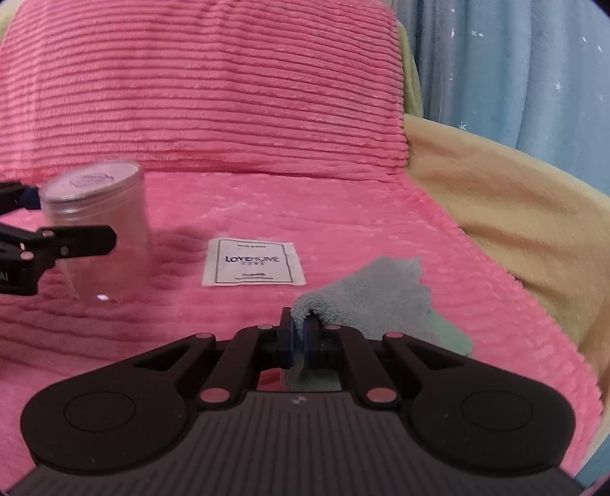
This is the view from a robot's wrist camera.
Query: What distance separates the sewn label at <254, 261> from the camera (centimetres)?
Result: About 25.5 centimetres from the camera.
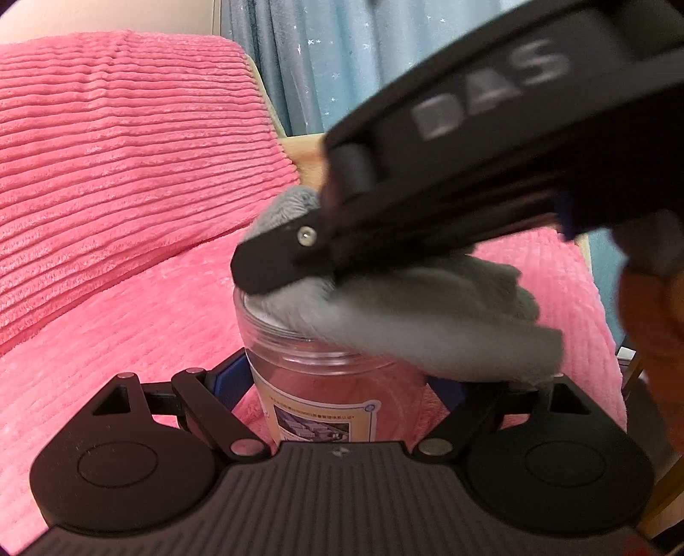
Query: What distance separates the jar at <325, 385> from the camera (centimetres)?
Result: About 9.7 centimetres from the camera.
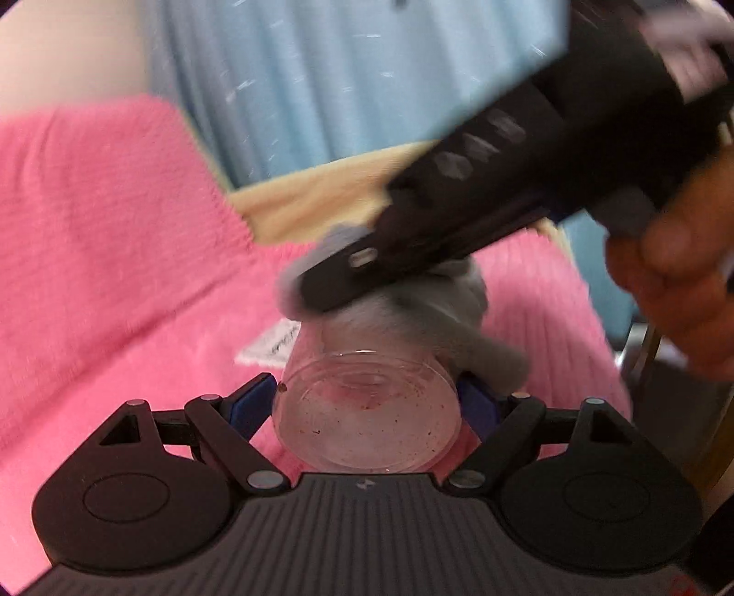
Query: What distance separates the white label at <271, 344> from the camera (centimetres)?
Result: About 32.5 centimetres from the camera.
